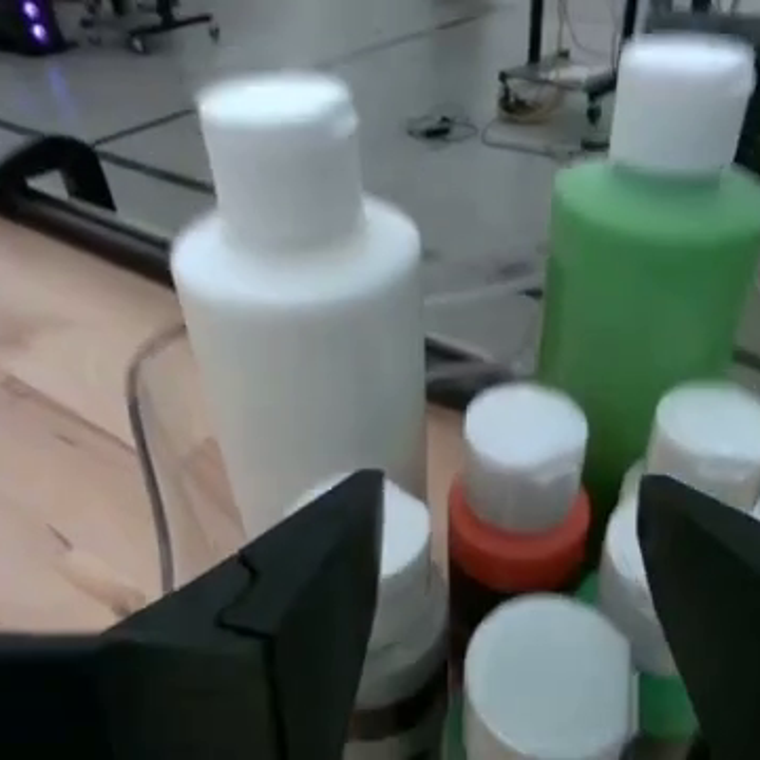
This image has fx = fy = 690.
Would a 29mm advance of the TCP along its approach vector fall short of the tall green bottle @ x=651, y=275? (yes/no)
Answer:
yes
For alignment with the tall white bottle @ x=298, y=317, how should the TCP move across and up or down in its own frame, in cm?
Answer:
left 3.7cm, then up 2.4cm
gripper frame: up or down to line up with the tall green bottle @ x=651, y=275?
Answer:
up
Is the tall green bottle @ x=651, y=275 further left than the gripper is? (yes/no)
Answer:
no
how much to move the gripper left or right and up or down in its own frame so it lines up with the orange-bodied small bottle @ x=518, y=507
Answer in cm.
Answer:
right 0.4cm, then down 2.1cm
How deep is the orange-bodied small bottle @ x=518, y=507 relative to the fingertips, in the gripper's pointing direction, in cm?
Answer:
approximately 3.3cm
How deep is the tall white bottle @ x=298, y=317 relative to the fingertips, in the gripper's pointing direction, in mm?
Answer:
approximately 21mm
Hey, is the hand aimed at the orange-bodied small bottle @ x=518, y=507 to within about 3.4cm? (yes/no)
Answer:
yes
